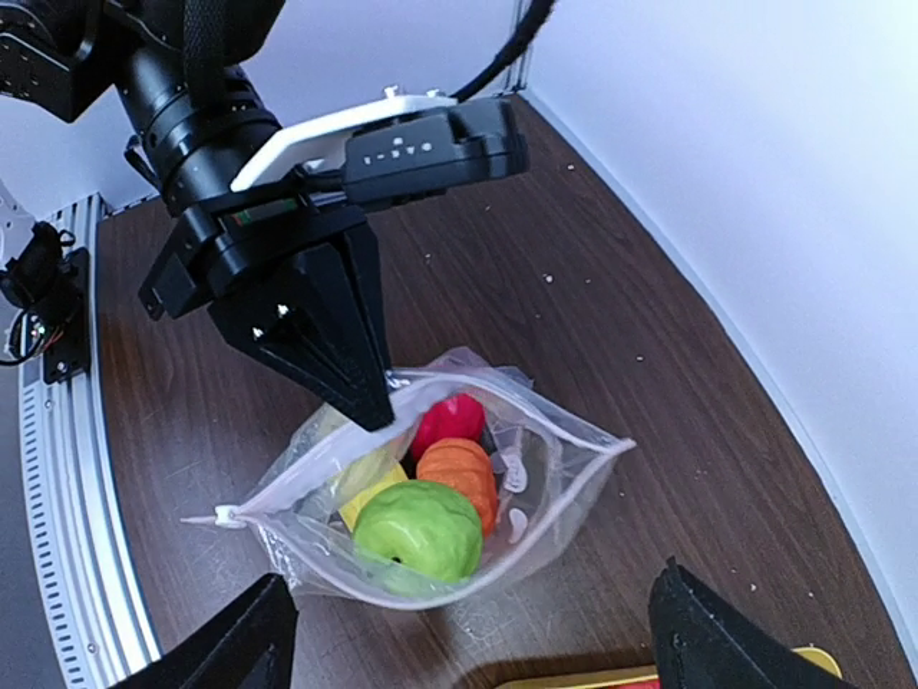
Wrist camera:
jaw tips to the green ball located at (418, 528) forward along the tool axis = 5.2 inches
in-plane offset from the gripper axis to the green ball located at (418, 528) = 1.1 inches to the left; 4.4 inches down
